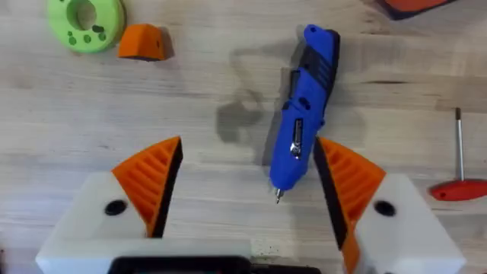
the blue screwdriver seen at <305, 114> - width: 5.3 cm.
